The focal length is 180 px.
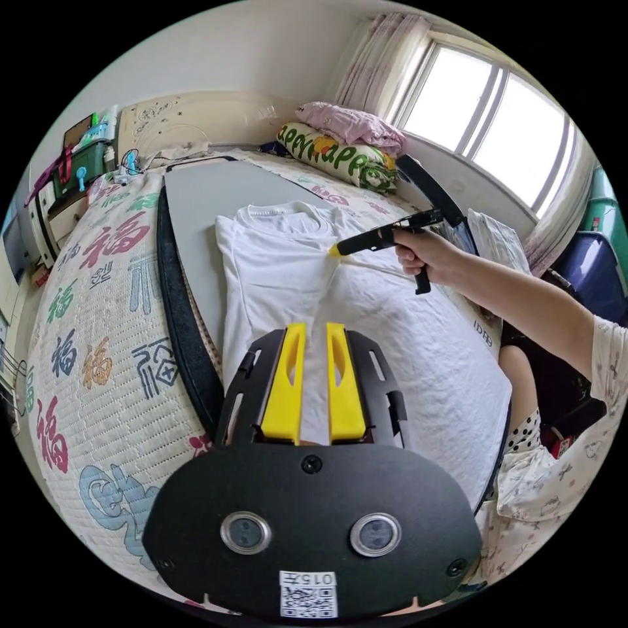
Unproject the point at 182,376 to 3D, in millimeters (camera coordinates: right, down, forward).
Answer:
(-140, 59, 159)

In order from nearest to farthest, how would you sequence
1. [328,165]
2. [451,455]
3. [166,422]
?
[166,422] → [451,455] → [328,165]

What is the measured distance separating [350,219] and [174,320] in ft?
1.554

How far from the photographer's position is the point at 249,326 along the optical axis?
20.5cm

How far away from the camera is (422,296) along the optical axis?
0.340 metres

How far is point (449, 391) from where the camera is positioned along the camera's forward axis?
0.225 m

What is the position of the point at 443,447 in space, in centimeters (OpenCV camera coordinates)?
(17.2, 16.8, 17.3)

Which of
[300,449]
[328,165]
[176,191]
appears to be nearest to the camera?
[300,449]

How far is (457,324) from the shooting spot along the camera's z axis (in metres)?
0.328

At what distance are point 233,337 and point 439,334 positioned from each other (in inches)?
13.00

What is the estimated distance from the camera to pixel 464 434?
0.618 ft

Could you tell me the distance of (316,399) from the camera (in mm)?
180

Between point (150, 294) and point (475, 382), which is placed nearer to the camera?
point (150, 294)

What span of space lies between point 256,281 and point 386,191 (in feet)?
4.716

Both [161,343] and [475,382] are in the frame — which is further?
[475,382]

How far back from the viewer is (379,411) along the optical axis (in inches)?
2.59

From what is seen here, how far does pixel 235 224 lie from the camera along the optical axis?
32.0cm

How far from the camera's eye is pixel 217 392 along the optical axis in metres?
0.161

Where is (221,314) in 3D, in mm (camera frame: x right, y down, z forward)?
(-115, -8, 208)

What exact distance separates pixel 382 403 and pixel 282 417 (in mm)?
41

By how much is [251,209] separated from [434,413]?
0.510 metres

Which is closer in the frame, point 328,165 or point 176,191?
point 176,191

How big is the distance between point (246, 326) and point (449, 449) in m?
0.312
